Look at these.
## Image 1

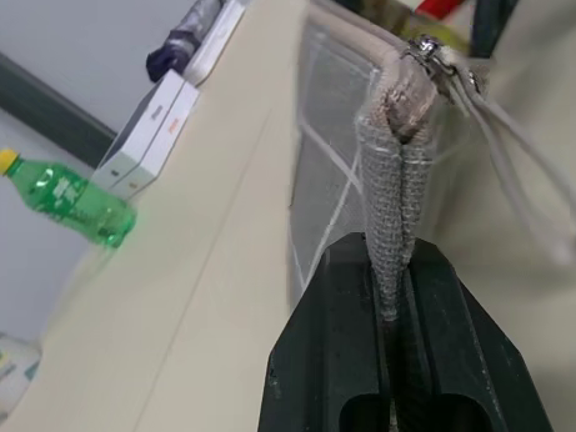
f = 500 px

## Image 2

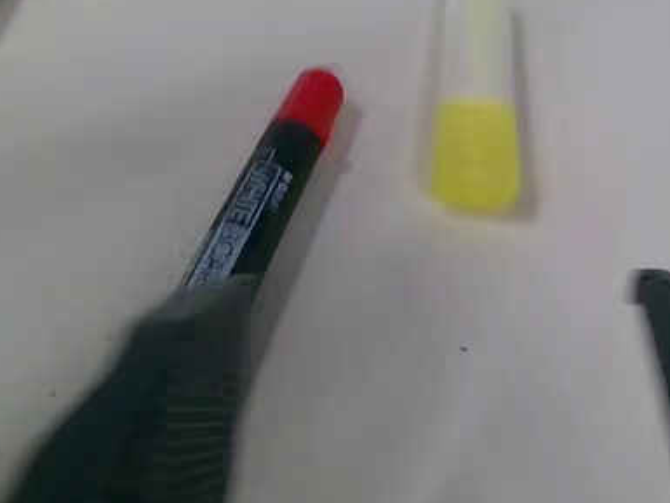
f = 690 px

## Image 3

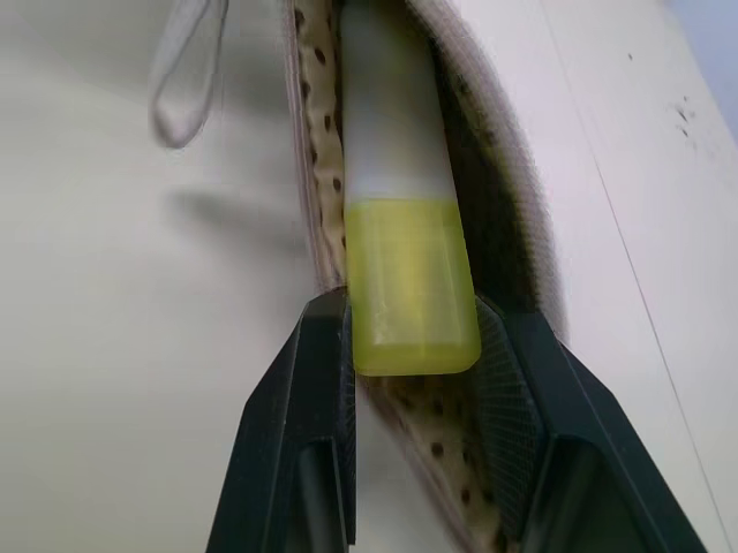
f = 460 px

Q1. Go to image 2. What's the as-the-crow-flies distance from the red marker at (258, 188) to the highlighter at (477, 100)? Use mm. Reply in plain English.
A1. In the real scene, the red marker at (258, 188) and the highlighter at (477, 100) are separated by 81 mm, point to point.

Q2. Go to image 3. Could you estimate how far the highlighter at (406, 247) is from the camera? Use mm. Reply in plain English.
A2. The camera sees the highlighter at (406, 247) at a depth of 91 mm.

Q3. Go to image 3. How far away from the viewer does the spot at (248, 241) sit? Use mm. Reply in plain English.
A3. In camera coordinates, the spot at (248, 241) has a depth of 150 mm.

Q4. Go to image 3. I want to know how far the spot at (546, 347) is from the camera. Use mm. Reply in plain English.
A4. From where the picture was taken, the spot at (546, 347) is about 73 mm away.

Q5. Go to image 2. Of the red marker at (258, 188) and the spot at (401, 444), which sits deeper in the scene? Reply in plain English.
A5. When the red marker at (258, 188) and the spot at (401, 444) are compared by camera distance, the farther is the red marker at (258, 188).

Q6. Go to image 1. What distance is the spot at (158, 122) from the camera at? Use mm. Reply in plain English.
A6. The depth of the spot at (158, 122) is 642 mm.

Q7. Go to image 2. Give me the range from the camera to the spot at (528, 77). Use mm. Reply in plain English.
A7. From where the picture was taken, the spot at (528, 77) is about 247 mm away.

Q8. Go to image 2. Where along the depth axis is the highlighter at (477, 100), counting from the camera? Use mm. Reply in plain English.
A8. The z-distance from the camera to the highlighter at (477, 100) is 220 mm.

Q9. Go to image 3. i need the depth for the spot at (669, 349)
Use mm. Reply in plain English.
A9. The spot at (669, 349) lies at roughly 286 mm from the camera.

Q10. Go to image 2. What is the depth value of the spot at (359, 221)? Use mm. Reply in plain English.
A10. Measured from the camera, the spot at (359, 221) is 205 mm away.

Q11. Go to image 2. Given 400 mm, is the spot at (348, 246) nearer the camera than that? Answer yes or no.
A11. yes

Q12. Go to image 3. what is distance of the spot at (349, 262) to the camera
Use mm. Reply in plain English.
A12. The estimated depth of the spot at (349, 262) from the camera is 94 mm.

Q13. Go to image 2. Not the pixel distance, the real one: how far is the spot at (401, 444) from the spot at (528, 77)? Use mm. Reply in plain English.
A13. The estimated distance from the spot at (528, 77) to the spot at (401, 444) is 149 mm.

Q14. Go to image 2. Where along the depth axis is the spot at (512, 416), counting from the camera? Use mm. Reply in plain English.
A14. The depth of the spot at (512, 416) is 165 mm.

